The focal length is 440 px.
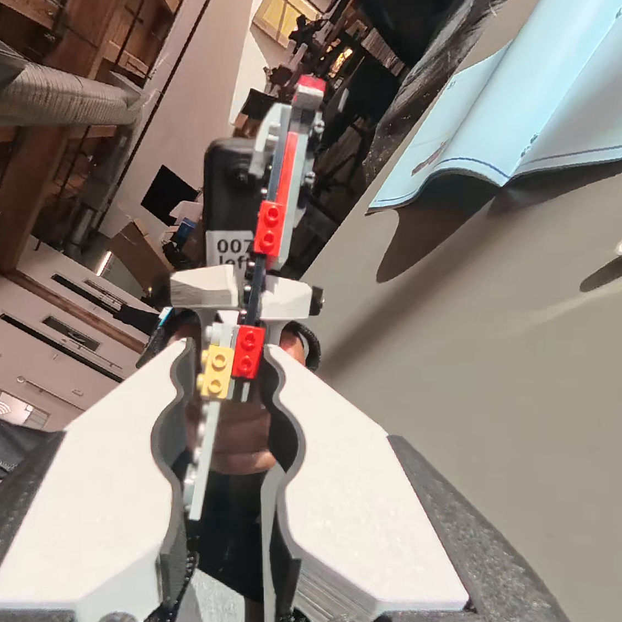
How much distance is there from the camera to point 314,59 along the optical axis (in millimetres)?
3835

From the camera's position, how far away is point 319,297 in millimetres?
232

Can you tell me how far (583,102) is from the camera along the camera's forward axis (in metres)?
0.262

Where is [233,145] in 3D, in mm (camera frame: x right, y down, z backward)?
(-50, -92, -274)

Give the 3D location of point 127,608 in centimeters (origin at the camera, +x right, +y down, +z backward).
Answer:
(-2.8, 4.5, -5.7)

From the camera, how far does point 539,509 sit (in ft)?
0.483

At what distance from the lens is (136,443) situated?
8.3cm

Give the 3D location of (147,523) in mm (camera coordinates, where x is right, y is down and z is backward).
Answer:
(-28, 36, -65)

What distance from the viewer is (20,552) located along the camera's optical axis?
5.6cm

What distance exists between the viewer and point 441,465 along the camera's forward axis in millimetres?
189

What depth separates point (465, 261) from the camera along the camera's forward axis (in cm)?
26.9

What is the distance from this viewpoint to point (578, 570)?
0.419 feet
